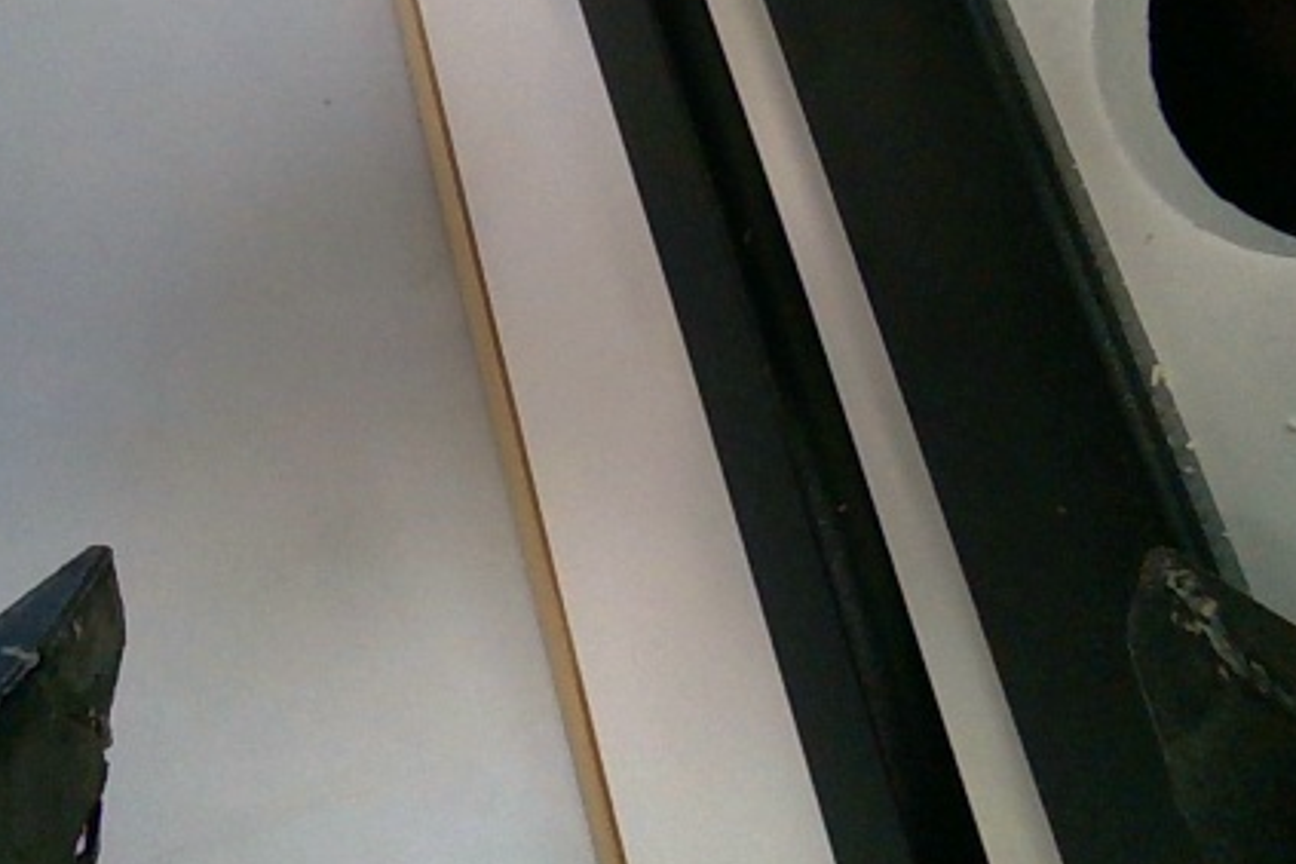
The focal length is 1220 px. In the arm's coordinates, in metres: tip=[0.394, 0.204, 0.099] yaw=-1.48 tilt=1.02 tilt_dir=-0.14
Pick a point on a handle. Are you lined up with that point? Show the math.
Handle: pixel (721, 295)
Going straight down, the gripper lands at: (249, 763)
Offset right in the image ≈ 0.012 m
Offset up in the image ≈ 0.027 m
Image right, in the arm's axes = (cos(yaw), sin(yaw)) = (cos(-1.48), sin(-1.48)) = (0.091, -0.996)
Image up, in the arm's axes = (-sin(yaw), cos(yaw)) = (0.996, 0.091)
Move = offset right · image right + offset up · image up = 0.012 · (0.091, -0.996) + 0.027 · (0.996, 0.091) = (0.028, -0.009) m
Target = tip + move = (0.394, 0.204) + (0.028, -0.009) = (0.422, 0.195) m
Distance to move = √(0.028² + (-0.009)²) = 0.029 m
Lined up (within 0.02 m)? 0.029 ≥ 0.02, so no
